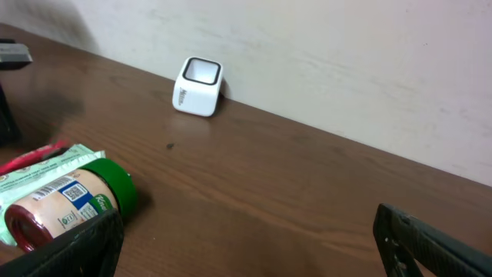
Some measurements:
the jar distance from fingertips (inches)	7.2
